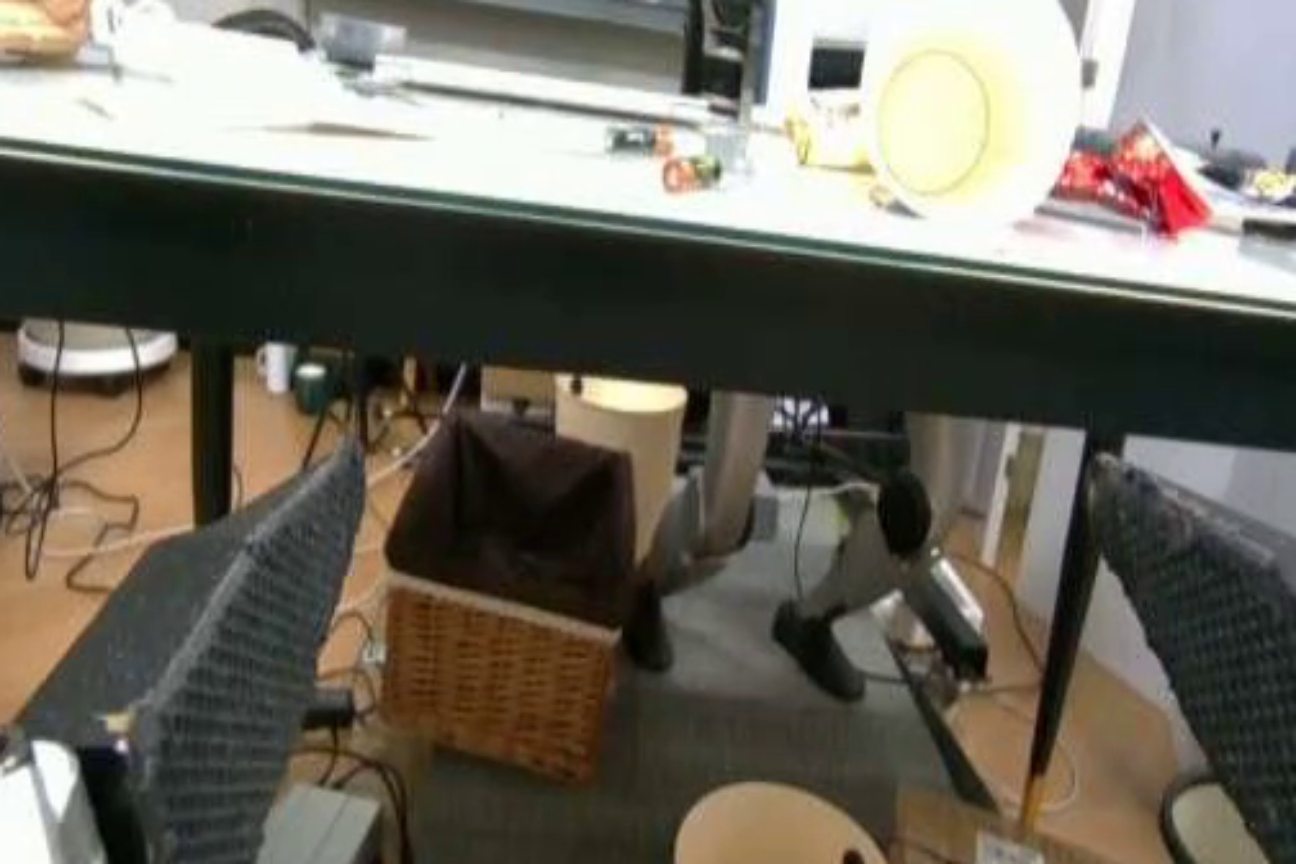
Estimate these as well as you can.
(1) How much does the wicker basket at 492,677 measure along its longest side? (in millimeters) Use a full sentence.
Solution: The estimated length of the wicker basket at 492,677 is 288 millimeters.
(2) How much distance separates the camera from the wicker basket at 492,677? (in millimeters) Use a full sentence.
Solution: The wicker basket at 492,677 appears at a camera distance of 1087 millimeters.
